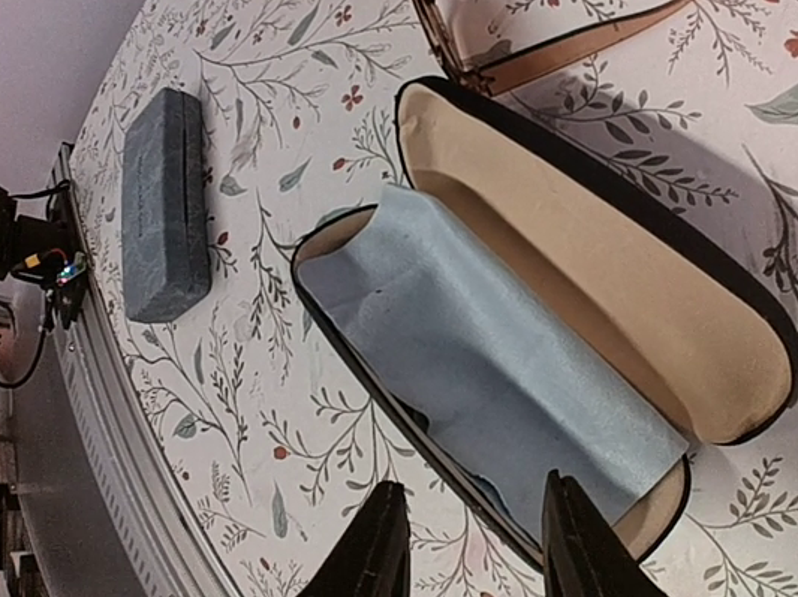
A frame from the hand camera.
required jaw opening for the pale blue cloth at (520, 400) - 5.1 cm
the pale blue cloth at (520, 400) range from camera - 15.6 cm
